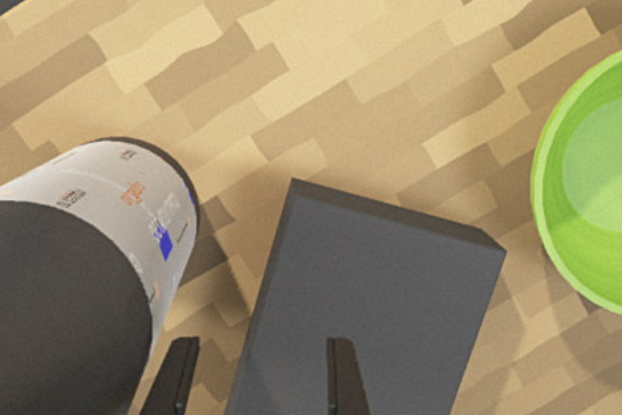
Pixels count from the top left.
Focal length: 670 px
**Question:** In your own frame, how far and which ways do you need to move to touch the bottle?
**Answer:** left 4.1 centimetres, up 2.8 centimetres, back 2.9 centimetres

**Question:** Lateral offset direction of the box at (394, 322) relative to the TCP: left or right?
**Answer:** right

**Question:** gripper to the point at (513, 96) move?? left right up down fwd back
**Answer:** right 9.7 centimetres, up 2.4 centimetres, forward 13.1 centimetres

